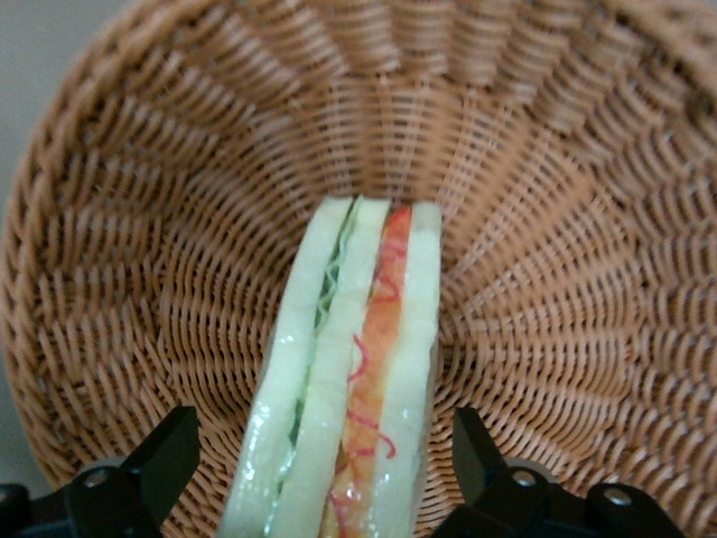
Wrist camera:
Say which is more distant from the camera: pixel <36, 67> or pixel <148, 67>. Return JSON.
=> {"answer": "pixel <36, 67>"}
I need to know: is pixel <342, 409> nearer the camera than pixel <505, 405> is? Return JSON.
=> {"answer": true}
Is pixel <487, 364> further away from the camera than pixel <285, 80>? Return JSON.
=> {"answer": true}
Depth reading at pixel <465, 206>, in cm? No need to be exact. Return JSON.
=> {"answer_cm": 17}
